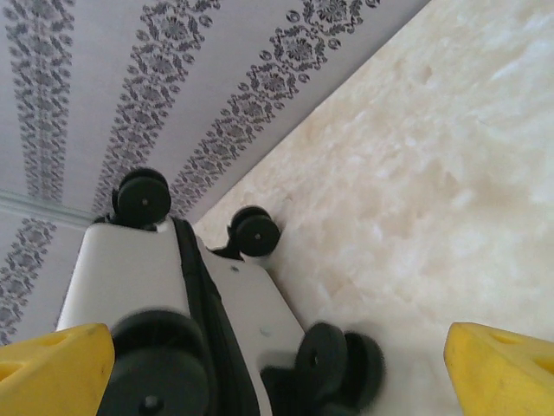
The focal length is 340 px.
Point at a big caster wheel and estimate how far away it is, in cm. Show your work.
Location: (141, 201)
Edge pixels: (112, 203), (169, 191)
Size in the image = sqrt((169 - 112)^2 + (203 - 191)^2) = 58 px
Real size: about 6.3 cm
Distance from the camera = focal length * real size / size in the image = 340 * 6.3 / 58 = 36.9 cm
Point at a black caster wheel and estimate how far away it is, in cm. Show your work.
Location: (254, 233)
Edge pixels: (237, 212), (270, 252)
Size in the image = sqrt((270 - 237)^2 + (252 - 212)^2) = 52 px
Real size: about 6.8 cm
Distance from the camera = focal length * real size / size in the image = 340 * 6.8 / 52 = 44.5 cm
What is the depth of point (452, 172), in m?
0.248
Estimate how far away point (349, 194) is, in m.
0.349
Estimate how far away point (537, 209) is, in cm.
19.2
